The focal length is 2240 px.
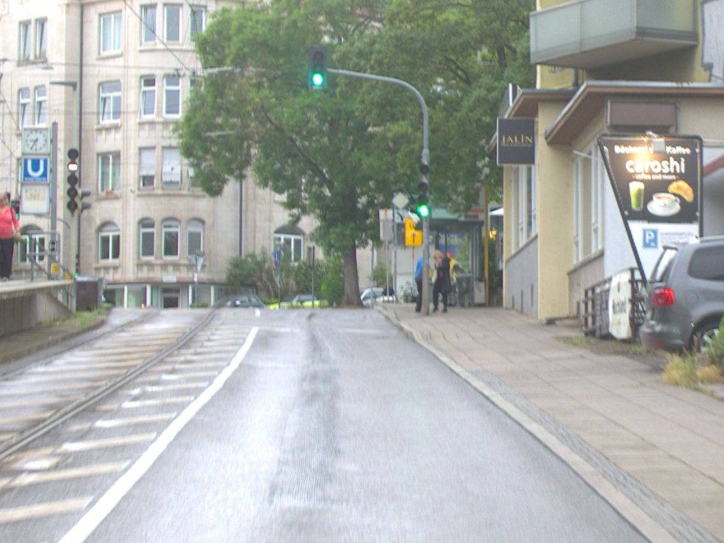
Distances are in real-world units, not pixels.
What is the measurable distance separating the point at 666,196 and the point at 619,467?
17095 millimetres

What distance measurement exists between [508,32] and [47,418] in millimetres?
40299

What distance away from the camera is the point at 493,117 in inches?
2235

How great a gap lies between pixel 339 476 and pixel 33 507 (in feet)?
8.79

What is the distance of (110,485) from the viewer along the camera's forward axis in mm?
13938

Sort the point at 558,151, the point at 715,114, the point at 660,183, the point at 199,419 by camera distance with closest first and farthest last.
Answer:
1. the point at 199,419
2. the point at 660,183
3. the point at 715,114
4. the point at 558,151

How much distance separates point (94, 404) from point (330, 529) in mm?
8899

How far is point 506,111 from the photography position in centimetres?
5645

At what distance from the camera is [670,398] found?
22.6 meters

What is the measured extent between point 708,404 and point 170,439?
6652 mm

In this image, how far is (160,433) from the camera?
58.7 ft

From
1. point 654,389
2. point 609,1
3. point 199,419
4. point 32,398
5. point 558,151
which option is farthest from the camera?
point 558,151

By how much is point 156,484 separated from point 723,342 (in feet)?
46.4

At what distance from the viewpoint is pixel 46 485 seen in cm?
1385

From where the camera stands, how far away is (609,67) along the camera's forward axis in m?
47.5

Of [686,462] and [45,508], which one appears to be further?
[686,462]

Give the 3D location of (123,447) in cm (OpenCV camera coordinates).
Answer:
(-174, 128, 1638)

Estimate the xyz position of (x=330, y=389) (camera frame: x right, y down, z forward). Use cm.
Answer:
(-34, 125, 2379)

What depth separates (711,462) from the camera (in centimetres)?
1609

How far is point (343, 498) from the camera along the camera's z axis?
1359 centimetres

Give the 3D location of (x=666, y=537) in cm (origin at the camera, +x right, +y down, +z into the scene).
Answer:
(166, 144, 1213)

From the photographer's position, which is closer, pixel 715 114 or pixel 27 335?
pixel 27 335

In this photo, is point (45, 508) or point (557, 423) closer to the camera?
point (45, 508)
